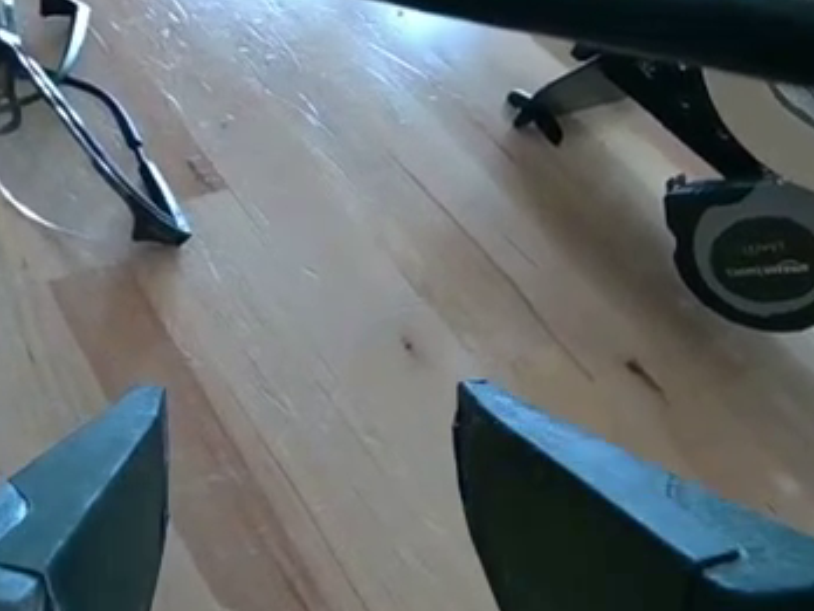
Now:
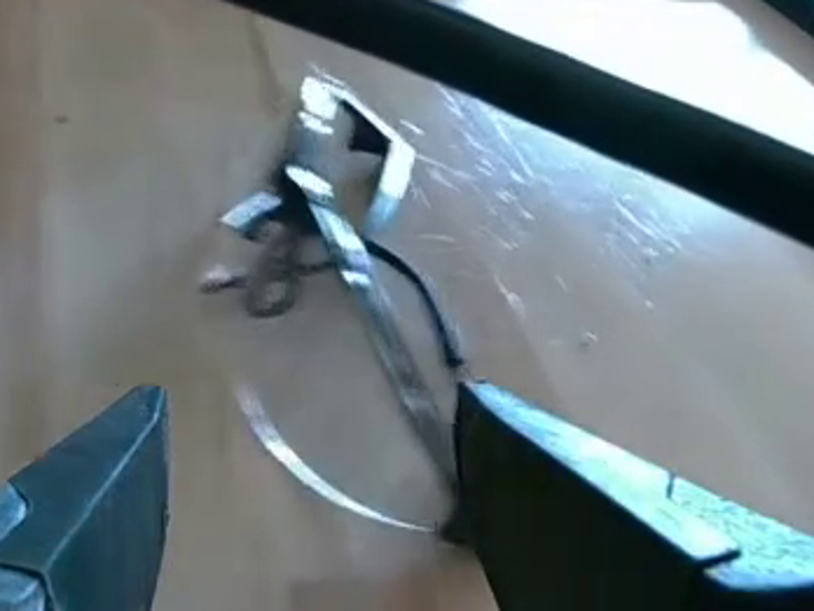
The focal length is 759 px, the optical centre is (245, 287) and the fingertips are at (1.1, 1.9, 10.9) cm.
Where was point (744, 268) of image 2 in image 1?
[333, 58]
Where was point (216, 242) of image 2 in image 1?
out of view
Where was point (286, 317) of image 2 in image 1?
[15, 133]
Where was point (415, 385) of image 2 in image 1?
[107, 158]
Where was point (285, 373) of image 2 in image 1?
[23, 165]
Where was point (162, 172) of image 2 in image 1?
out of view
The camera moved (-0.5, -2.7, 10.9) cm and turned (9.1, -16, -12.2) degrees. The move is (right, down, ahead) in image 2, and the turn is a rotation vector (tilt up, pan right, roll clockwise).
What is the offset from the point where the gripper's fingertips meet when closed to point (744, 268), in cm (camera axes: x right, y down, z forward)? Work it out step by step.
Same point in image 1: (333, 58)
Lens distortion: small
Corrected for the turn = (333, 58) rotated by (-9.1, 16, 12.2) degrees = (590, 219)
Shift in x = 590 - 744 = -154 px
Pixels from centre = 590 - 245 = 345 px
Depth = (focal length · move right - pixels from centre · move ahead) / shift = (759 · (-0.5) - 345 · 10.9) / (-154) = (-379.5 - 3760.5) / (-154) = -4140 / (-154) = 26.9 cm
Right of the camera ≈ 17.9 cm
Down from the camera ≈ -0.7 cm
From the fingertips = (right, down, depth) - fingertips = (17.9, -0.7, 26.9) - (1.1, 1.9, 10.9) = (16.8, -2.6, 16.0) cm
Between the fingers? no
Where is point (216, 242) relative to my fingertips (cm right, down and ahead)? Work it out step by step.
Same point in image 1: out of view, so can't triangulate
Depth by eye ≈ 21.4 cm
Right of the camera = (x - centre x) · depth / focal length = (216 - 245) · 21.4 / 759 = -0.8 cm
Down from the camera = (y - centre y) · depth / focal length = (242 - 287) · 21.4 / 759 = -1.3 cm
From the fingertips = (right, down, depth) - fingertips = (-0.8, -1.3, 21.4) - (1.1, 1.9, 10.9) = (-1.9, -3.2, 10.5) cm
Between the fingers? no
